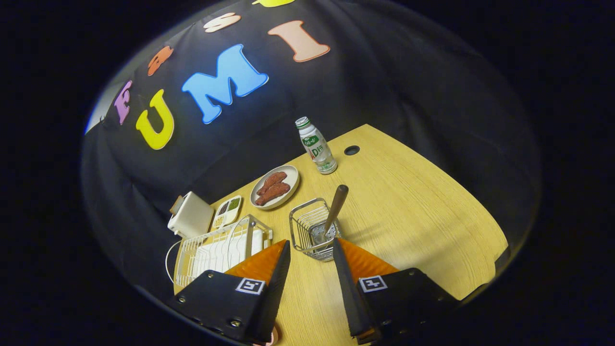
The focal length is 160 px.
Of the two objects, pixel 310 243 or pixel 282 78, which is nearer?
pixel 310 243

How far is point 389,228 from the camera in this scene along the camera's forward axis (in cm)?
24.8

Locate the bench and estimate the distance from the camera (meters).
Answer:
(413,226), 0.223 meters

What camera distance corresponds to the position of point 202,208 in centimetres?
57.7

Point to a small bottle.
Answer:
(317, 145)

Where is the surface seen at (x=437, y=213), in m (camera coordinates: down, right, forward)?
(0.071, 0.227, 0.210)

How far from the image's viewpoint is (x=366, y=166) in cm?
42.0

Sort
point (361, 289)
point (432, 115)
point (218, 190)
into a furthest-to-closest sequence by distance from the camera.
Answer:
point (218, 190)
point (432, 115)
point (361, 289)

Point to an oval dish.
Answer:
[275, 186]

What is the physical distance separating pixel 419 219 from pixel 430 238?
0.05m

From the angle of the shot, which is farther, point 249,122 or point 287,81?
point 249,122

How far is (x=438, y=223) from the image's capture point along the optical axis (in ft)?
0.64

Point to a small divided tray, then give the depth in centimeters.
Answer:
(227, 211), 57.4 centimeters

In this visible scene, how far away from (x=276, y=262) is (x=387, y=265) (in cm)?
8.0

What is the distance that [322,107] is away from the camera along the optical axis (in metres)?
0.58

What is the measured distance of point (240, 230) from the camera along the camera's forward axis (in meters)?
0.44

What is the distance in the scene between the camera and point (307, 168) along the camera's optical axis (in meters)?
0.56

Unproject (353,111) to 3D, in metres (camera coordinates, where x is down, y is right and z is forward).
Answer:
(-0.334, 0.177, 0.600)

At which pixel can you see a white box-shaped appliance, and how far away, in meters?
(190, 215), 0.490 meters

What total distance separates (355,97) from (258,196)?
0.60 metres

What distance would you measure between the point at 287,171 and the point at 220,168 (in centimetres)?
35.8

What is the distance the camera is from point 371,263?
0.296 feet

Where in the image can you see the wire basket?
(313,230)
